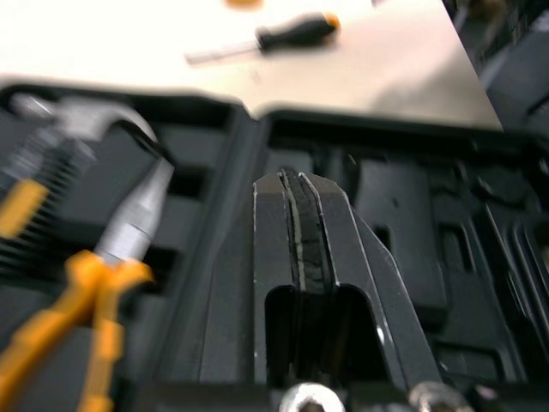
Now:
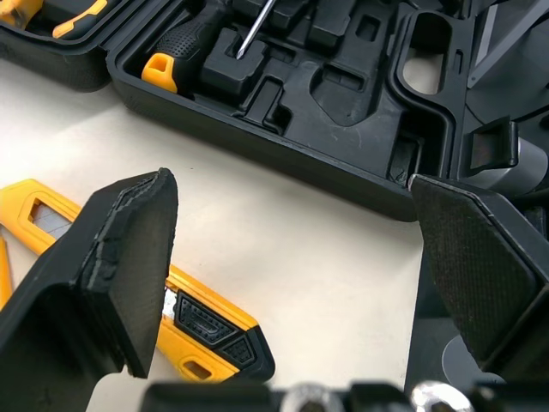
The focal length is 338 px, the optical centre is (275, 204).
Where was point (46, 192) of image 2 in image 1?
out of view
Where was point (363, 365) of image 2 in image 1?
out of view
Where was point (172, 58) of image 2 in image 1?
out of view
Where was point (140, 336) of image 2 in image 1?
on the gripper
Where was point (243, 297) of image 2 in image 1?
out of view
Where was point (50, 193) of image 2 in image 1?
out of view
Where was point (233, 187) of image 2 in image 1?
out of view
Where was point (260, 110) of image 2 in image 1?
out of view
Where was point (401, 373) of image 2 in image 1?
out of view
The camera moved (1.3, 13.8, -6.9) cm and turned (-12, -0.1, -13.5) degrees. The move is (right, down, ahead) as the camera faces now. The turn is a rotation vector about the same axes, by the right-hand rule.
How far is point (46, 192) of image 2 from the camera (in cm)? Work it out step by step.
Same point in image 1: out of view, so can't triangulate
Estimated depth ≈ 15.8 cm
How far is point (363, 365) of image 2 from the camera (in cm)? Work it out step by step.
Same point in image 1: out of view, so can't triangulate
Estimated depth ≈ 14.4 cm
